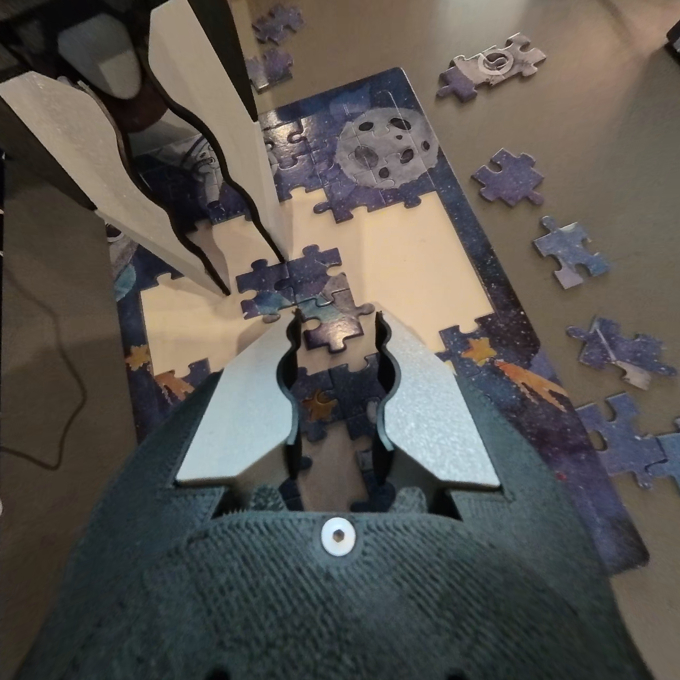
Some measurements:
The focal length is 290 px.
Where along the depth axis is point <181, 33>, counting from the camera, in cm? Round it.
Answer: Roughly 10 cm.
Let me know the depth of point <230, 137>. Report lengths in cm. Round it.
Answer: Roughly 12 cm.
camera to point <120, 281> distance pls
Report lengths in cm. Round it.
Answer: Roughly 17 cm.
